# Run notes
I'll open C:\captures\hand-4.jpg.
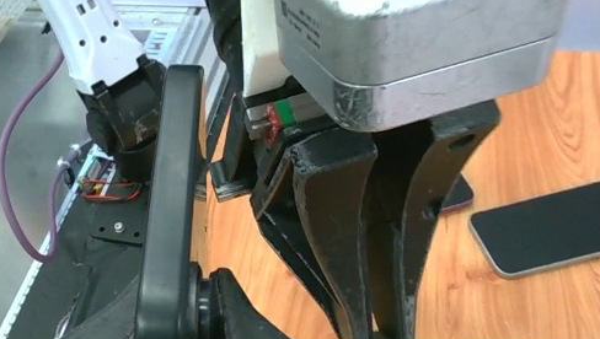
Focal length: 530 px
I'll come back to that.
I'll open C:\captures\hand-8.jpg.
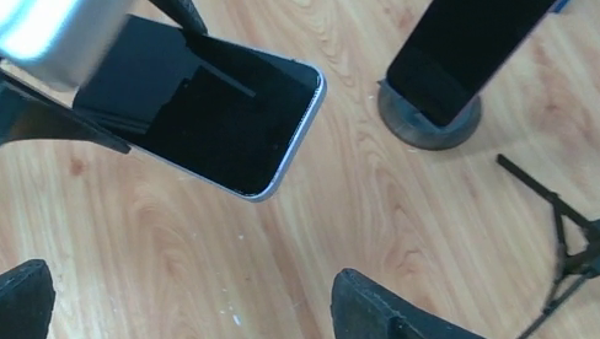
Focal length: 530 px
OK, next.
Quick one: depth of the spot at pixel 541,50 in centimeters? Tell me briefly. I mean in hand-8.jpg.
That's 56.3 centimetres.

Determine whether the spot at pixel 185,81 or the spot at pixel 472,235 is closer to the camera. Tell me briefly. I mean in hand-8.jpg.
the spot at pixel 185,81

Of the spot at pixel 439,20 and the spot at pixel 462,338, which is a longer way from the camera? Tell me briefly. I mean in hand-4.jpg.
That would be the spot at pixel 462,338.

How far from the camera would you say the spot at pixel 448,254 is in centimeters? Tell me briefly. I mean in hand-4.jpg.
Looks like 51.4 centimetres.

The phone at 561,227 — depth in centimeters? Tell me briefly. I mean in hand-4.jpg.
52.2 centimetres from the camera.

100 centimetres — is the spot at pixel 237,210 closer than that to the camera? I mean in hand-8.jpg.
Yes.

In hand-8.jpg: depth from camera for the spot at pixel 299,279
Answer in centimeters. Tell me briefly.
43.9 centimetres or so.

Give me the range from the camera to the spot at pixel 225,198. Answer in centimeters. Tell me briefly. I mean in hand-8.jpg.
It's about 46.0 centimetres away.

